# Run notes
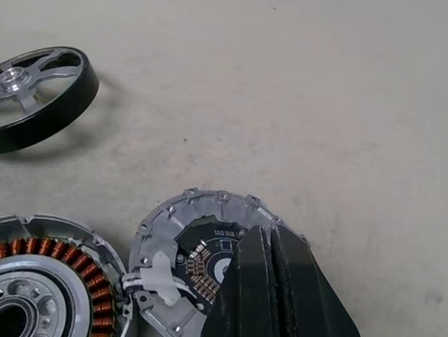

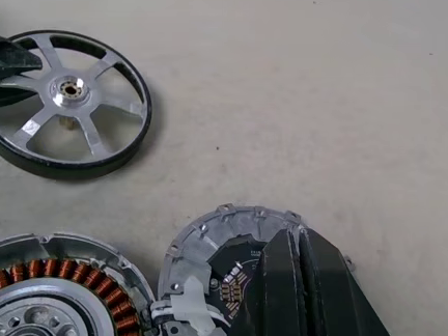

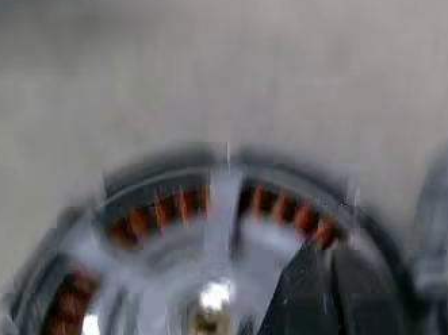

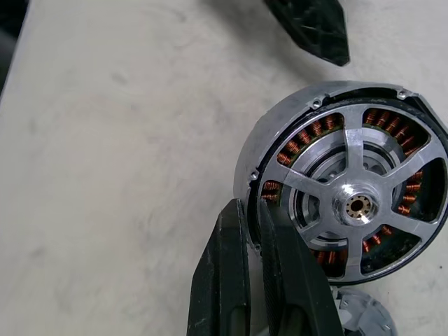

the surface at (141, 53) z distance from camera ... 181 mm
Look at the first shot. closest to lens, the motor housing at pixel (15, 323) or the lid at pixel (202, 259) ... the motor housing
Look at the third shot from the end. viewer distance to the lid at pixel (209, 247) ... 164 mm
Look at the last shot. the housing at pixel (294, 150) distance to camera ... 97 mm
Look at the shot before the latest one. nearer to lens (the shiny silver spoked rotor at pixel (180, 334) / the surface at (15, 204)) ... the shiny silver spoked rotor at pixel (180, 334)
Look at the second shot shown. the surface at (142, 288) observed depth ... 147 mm
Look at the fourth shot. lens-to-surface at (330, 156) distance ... 97 mm
